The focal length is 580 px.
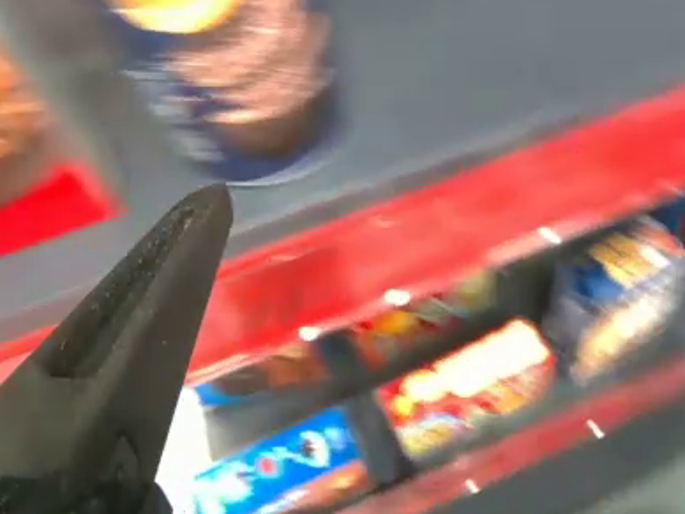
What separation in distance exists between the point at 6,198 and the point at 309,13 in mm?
115

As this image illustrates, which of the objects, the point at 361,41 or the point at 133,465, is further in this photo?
the point at 361,41

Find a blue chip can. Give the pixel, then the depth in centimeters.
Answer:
(214,39), 16.9 centimeters

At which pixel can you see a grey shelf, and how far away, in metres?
(553, 23), 0.241 metres

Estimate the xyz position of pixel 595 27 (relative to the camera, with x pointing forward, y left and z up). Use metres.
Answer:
(0.235, -0.110, 0.100)

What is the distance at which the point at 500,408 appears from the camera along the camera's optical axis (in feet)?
1.701

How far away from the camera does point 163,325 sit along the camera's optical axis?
3.78 inches

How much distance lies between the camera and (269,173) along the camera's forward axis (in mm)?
212

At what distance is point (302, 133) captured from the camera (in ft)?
0.670

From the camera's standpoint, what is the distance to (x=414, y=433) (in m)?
0.494

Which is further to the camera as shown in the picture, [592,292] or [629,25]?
[592,292]

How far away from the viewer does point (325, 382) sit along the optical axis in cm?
58.4

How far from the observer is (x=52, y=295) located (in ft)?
0.665

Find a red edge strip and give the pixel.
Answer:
[590,133]

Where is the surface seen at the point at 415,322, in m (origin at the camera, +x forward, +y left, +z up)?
(0.566, -0.074, -0.064)

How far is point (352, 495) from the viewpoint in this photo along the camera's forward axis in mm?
511

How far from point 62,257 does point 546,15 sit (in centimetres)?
21.8

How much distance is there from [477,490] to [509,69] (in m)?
0.436

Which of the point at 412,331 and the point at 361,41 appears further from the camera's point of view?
the point at 412,331
